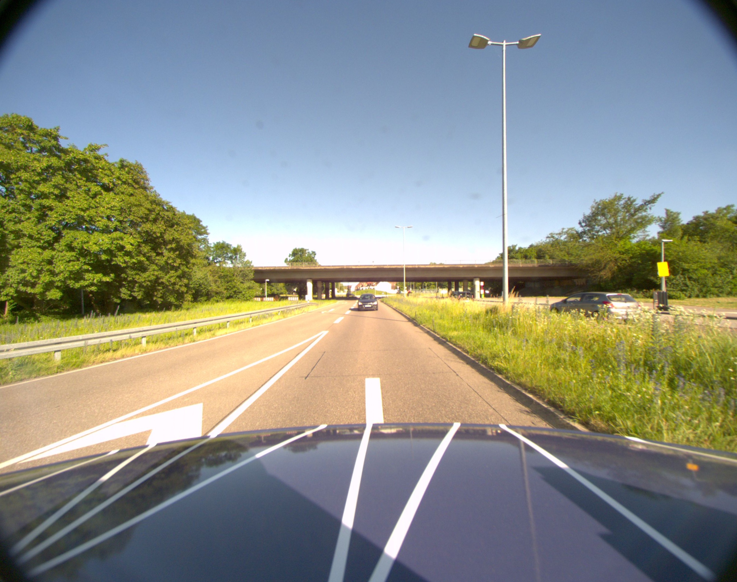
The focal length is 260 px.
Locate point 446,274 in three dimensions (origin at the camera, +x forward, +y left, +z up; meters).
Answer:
(51.41, -15.22, 3.88)

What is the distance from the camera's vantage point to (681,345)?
13.3ft

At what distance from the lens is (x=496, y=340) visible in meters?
6.26

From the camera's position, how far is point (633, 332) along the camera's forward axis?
4.80 metres

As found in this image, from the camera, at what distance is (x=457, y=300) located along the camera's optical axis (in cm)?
1600

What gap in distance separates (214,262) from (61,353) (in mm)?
38995

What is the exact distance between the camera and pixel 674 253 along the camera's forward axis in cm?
3490

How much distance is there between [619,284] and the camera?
134ft

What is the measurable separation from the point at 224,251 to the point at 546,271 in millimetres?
58942

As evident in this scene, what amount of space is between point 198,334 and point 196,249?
39.7ft

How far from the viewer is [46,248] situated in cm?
1259

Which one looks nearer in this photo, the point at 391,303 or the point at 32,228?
the point at 32,228

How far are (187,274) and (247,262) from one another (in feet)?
91.6

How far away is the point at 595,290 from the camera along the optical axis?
44.1m

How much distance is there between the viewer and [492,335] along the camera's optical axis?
22.5ft

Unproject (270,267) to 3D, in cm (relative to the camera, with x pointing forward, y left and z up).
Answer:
(5157, 1973, 525)

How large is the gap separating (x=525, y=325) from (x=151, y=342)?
13.1 meters

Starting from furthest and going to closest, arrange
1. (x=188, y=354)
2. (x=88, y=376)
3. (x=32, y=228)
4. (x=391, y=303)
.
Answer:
1. (x=391, y=303)
2. (x=32, y=228)
3. (x=188, y=354)
4. (x=88, y=376)

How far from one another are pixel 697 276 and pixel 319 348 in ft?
173

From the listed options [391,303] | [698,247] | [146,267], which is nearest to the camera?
[146,267]

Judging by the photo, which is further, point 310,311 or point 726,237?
point 726,237

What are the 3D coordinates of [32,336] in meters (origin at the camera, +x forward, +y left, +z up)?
(8.62, 11.22, -1.42)
